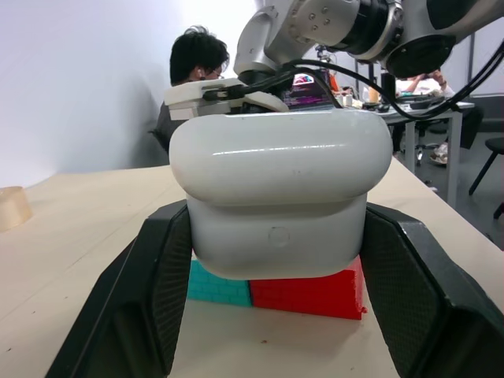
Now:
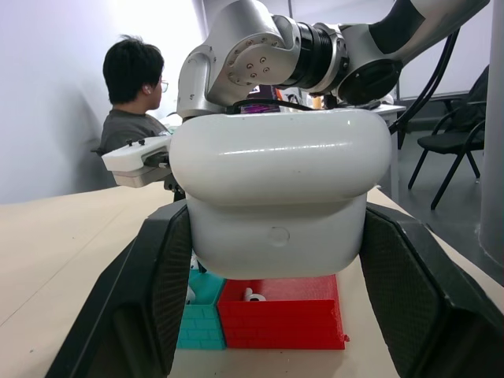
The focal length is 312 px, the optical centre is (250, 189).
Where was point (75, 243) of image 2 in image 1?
[129, 210]
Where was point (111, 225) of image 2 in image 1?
[161, 198]
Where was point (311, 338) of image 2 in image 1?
[331, 305]
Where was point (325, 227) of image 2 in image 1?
moved
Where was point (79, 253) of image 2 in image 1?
[132, 218]
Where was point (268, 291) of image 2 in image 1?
hidden
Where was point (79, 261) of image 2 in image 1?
[132, 225]
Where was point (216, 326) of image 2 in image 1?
[244, 284]
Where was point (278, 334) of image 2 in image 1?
[300, 298]
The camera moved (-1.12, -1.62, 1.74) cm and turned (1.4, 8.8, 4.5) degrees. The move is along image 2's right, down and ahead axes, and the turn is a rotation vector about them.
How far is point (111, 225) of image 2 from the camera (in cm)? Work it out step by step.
In image 1: (161, 198)
Lens distortion: small
Without the rotation = (161, 198) rotated by (-1.4, -8.8, -4.5) degrees = (108, 216)
Disparity in y = 216 - 225 = -9 px, too small to triangulate
Estimated depth ≈ 53.5 cm
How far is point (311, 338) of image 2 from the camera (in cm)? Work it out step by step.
In image 1: (331, 305)
Lens distortion: small
Without the rotation = (331, 305) rotated by (-1.4, -8.8, -4.5) degrees = (291, 305)
Disparity in y = 305 - 338 = -33 px
Pixels from centre = 305 - 189 = 116 px
Depth = (focal length · move down - pixels from centre · move ahead) / disparity = (312 · (-1.62) - 116 · 1.74) / (-33) = (-505.44 - 201.84) / (-33) = -707.28 / (-33) = 21.4 cm
